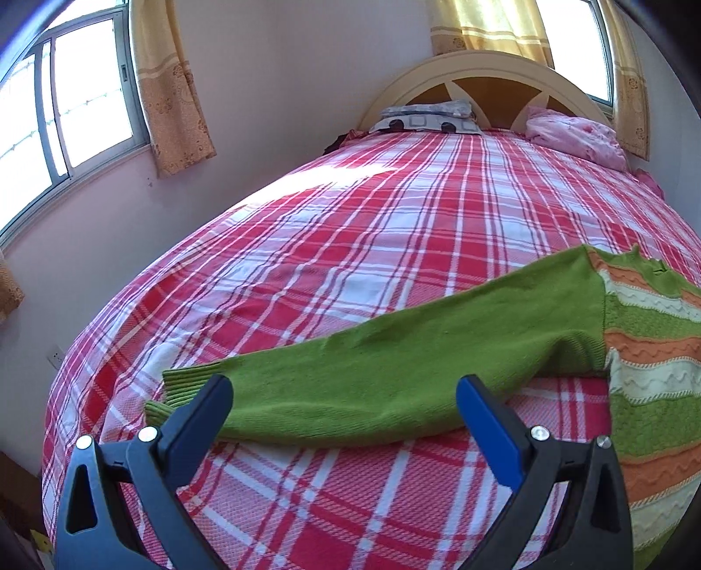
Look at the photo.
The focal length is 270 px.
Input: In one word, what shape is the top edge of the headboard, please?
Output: Curved
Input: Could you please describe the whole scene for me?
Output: A green knitted sweater with orange and white bands lies on a bed with a red and white plaid cover, one sleeve stretched out to the left. Pillows rest near a wooden headboard, and there are windows with yellowish curtains. Two dark gripper fingers with blue pads reach in from the bottom of the view.
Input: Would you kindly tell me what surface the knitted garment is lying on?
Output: It is lying on a bed with a red and white plaid cover.
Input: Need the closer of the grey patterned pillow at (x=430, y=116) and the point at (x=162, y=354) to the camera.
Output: point at (x=162, y=354)
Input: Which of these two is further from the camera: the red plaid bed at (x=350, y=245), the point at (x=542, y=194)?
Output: point at (x=542, y=194)
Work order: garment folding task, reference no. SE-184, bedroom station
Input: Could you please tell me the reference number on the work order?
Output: SE-184
